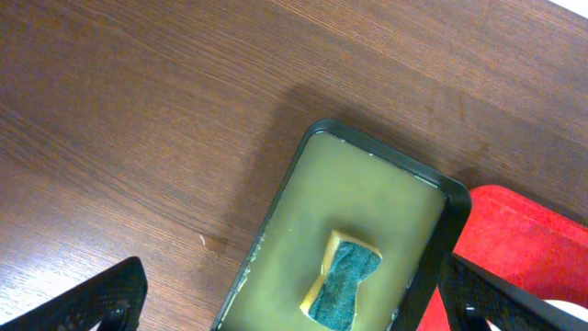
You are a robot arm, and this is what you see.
* **end effector lateral offset to the sponge at (352, 258):** Right: 0.06 meters.
* **forward distance from the gripper tips along the gripper's pointing direction to the sponge at (352, 258):** 0.16 meters.
